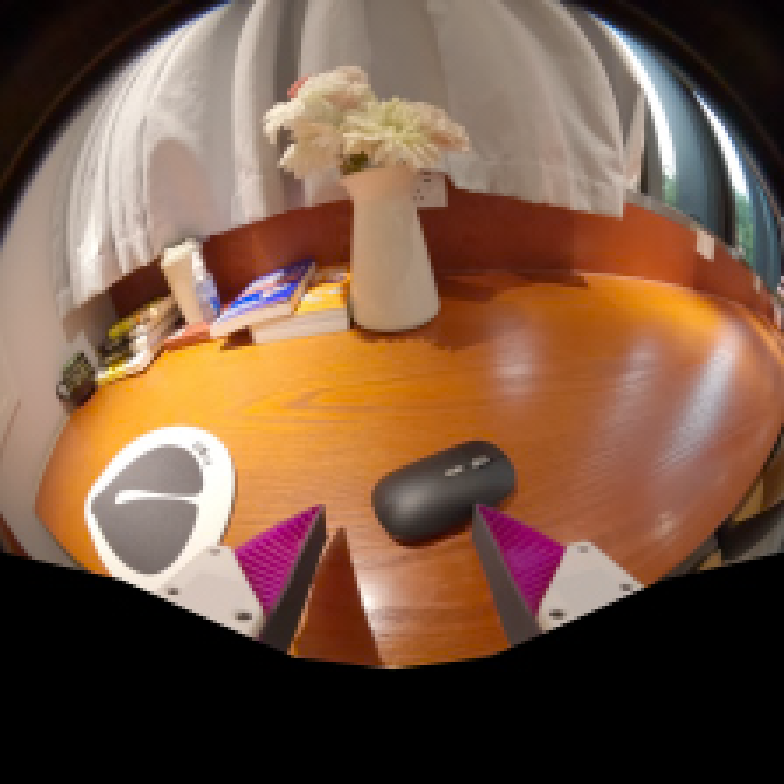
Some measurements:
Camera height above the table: 20.3 centimeters
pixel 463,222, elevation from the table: 10.7 centimeters
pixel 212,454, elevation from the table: 0.0 centimeters
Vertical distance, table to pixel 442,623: 0.0 centimeters
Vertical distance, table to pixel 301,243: 10.1 centimeters
